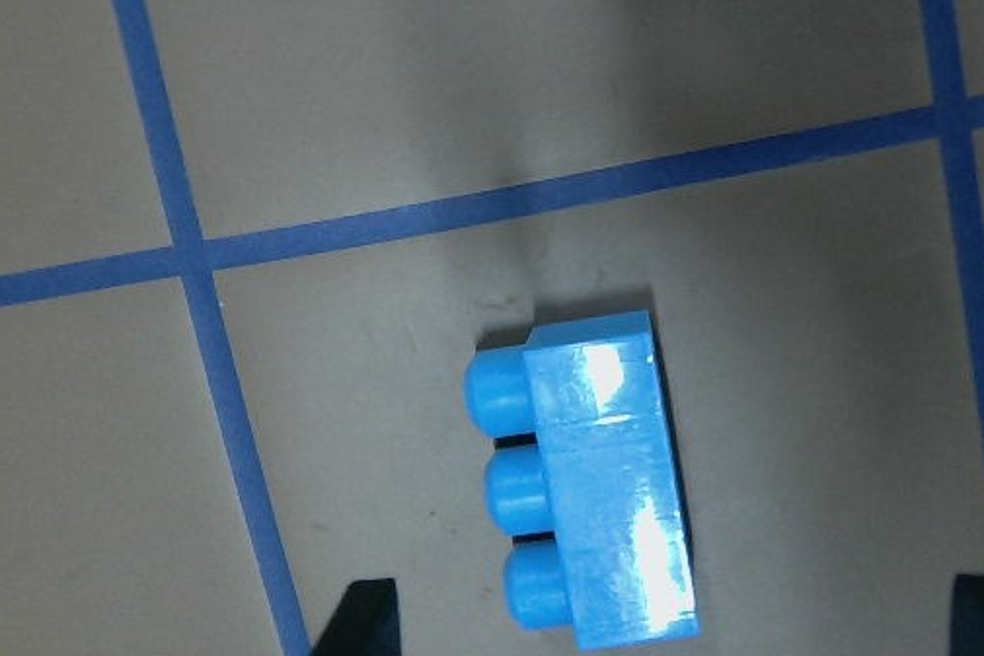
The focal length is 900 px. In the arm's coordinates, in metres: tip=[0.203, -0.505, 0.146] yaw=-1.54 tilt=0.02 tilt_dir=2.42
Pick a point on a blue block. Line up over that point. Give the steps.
Blue block: pixel (595, 497)
Going straight down, the gripper lands at: (660, 426)
Offset right in the picture ~ -0.019 m
Offset up in the picture ~ -0.021 m
Picture right, in the arm's axes = (cos(yaw), sin(yaw)) = (cos(-1.54), sin(-1.54)) = (0.031, -1.000)
Picture up, in the arm's axes = (-sin(yaw), cos(yaw)) = (1.000, 0.031)
Move = offset right * picture right + offset up * picture up = -0.019 * (0.031, -1.000) + (-0.021) * (1.000, 0.031) = (-0.022, 0.018) m
Goal = tip + move = (0.203, -0.505) + (-0.022, 0.018) = (0.181, -0.487) m
Length of the move = sqrt((-0.022)**2 + 0.018**2) = 0.028 m
Lined up to begin with (within 0.02 m)? 0.028 >= 0.02, so no
